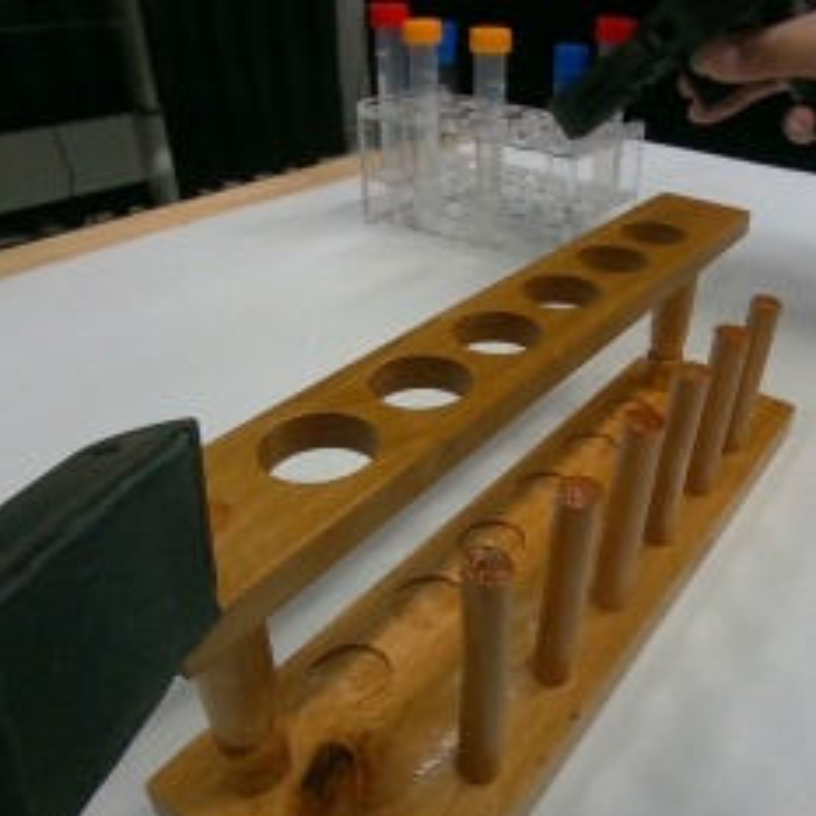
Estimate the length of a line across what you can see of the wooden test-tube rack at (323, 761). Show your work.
Physical span ~ 9.8 cm
Opposite edges: (364, 357), (576, 736)
Span in pixels = sqrt((576 - 364)**2 + (736 - 357)**2) = 434 px
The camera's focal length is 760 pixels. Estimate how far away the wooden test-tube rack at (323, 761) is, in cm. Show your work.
Distance from the camera = focal length * physical span / span in pixels = 760 * 9.8 / 434 = 17.2 cm
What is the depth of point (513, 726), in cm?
17.1
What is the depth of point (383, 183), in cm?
47.8
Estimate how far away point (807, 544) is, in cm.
25.1
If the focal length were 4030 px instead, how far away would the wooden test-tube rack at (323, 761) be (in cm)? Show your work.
Distance from the camera = focal length * physical span / span in pixels = 4030 * 9.8 / 434 = 91.0 cm
